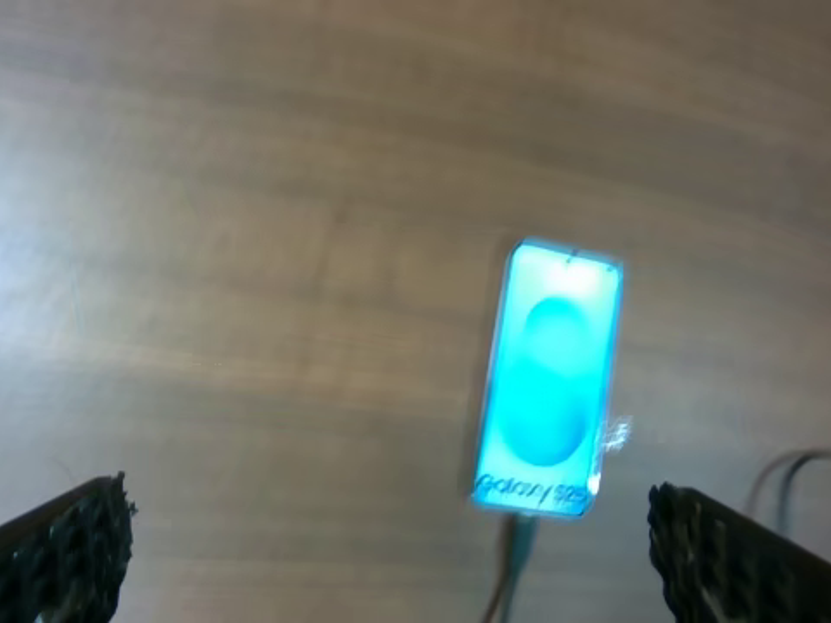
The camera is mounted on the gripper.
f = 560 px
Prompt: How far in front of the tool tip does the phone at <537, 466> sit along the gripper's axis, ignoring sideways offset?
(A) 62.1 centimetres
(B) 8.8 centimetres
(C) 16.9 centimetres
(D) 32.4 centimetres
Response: C

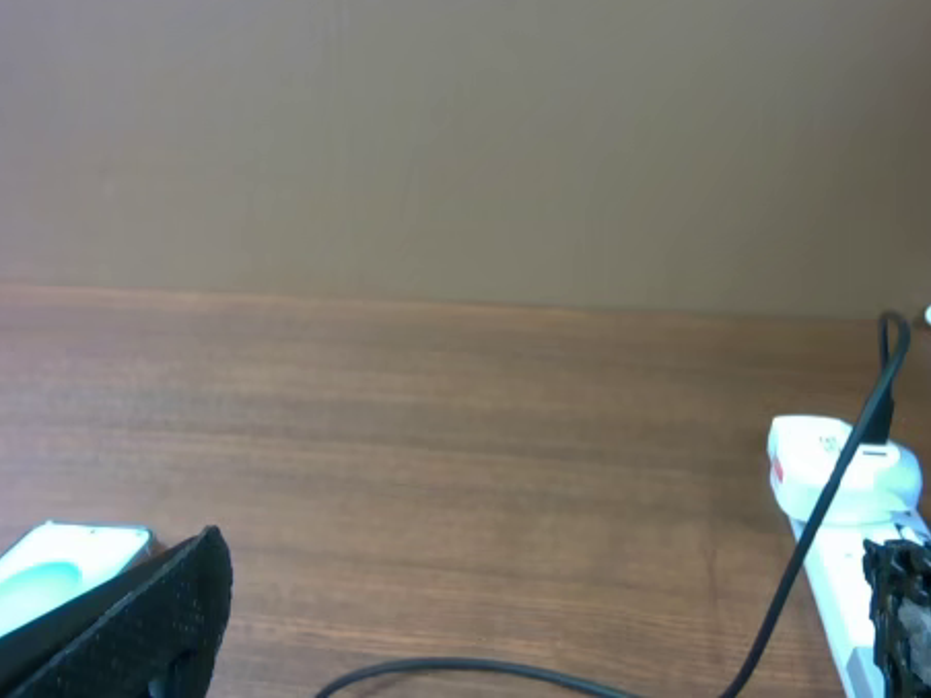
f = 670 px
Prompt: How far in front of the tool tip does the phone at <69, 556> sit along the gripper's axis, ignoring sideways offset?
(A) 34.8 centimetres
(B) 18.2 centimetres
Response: B

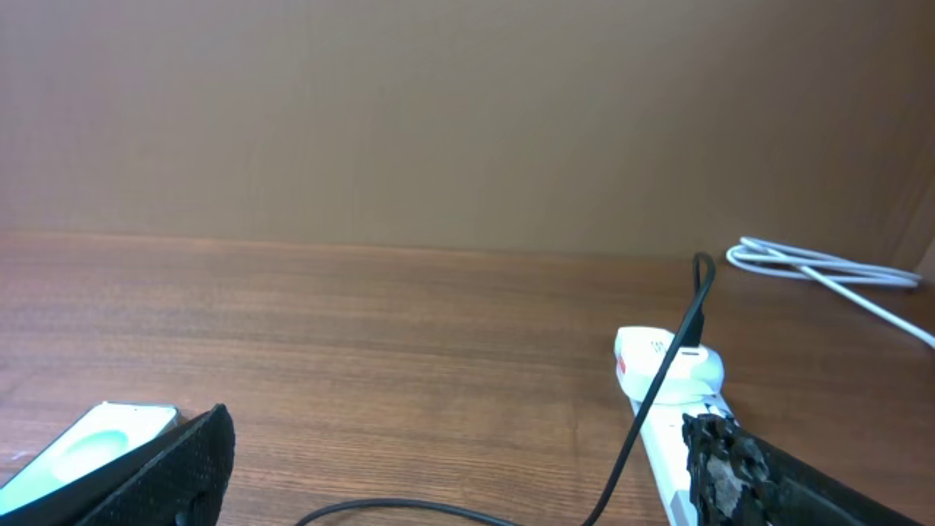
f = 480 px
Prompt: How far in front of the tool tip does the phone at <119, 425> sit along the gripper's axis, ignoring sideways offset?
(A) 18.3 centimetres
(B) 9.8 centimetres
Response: A

